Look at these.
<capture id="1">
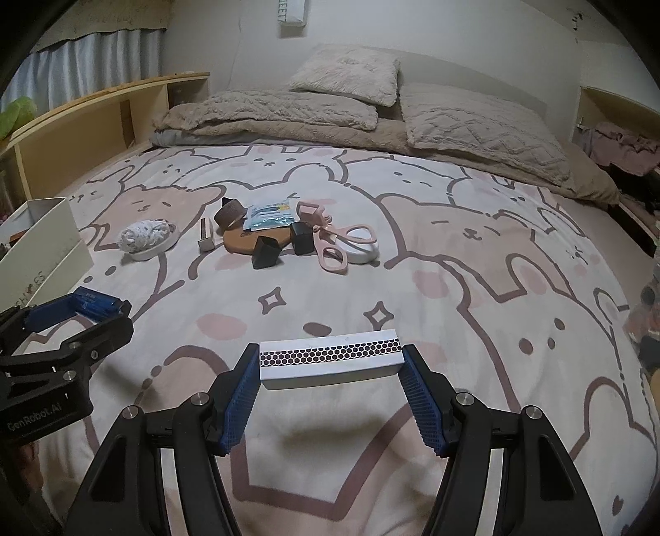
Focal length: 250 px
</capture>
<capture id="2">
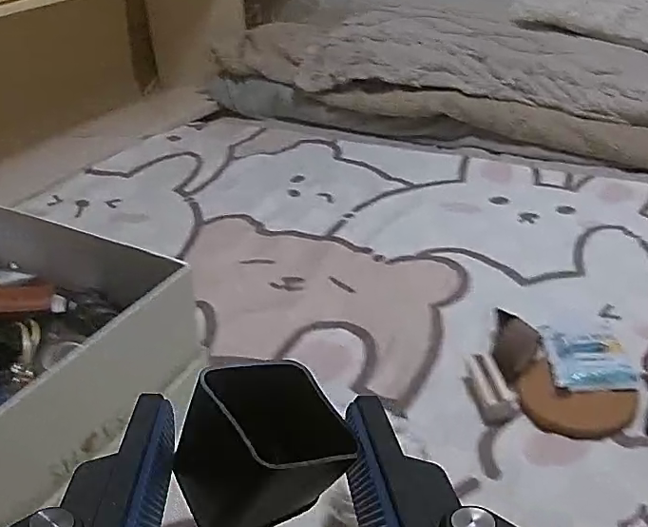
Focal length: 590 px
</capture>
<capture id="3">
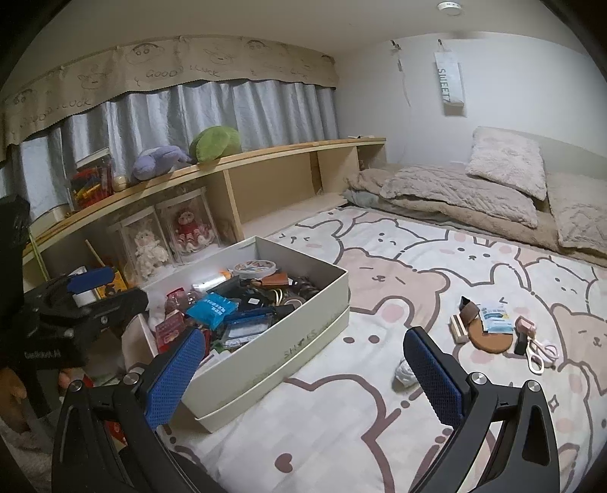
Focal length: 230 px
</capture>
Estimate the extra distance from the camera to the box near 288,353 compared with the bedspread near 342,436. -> 8.3 centimeters
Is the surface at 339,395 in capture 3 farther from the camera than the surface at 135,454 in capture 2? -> yes
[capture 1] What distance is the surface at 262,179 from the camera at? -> 46.8 centimeters
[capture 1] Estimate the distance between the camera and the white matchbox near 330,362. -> 10.5 centimeters
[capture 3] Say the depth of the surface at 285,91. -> 100.5 centimeters
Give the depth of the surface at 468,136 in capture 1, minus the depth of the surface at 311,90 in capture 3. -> -47.6 centimeters
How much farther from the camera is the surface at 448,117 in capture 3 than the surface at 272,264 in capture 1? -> 60.8 centimeters
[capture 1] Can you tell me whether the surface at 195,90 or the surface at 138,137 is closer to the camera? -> the surface at 138,137
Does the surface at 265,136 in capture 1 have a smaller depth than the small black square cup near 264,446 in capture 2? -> no
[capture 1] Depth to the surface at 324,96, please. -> 69.8 centimeters
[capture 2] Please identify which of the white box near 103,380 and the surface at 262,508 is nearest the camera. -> the surface at 262,508
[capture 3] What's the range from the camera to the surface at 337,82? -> 119.3 centimeters
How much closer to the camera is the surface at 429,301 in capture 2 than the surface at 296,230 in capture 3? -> 26.1 centimeters
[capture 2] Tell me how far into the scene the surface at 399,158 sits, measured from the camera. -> 83.9 centimeters
